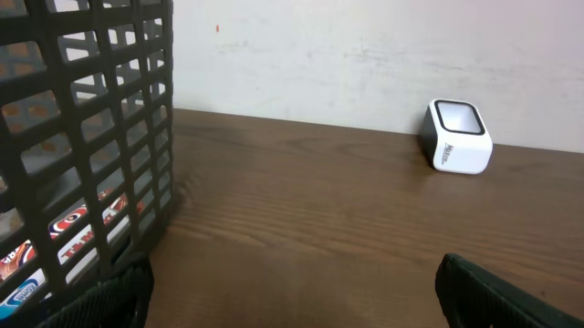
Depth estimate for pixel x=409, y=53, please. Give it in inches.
21.3 in
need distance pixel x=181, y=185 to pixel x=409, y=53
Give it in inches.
17.9 in
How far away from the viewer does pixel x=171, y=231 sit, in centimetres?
33.3 cm
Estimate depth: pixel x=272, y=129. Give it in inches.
22.7 in
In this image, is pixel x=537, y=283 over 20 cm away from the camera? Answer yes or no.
yes
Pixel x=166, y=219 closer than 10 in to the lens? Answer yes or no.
no
